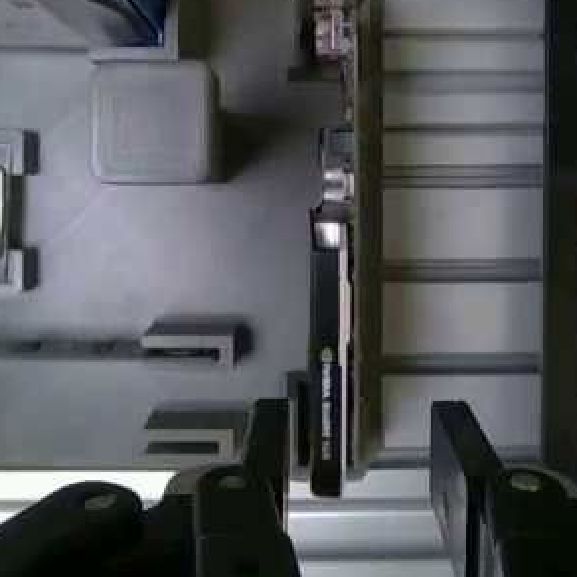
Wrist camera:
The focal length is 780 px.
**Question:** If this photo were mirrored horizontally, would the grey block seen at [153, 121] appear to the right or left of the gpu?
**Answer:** right

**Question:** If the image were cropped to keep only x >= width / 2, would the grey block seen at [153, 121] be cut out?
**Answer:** yes

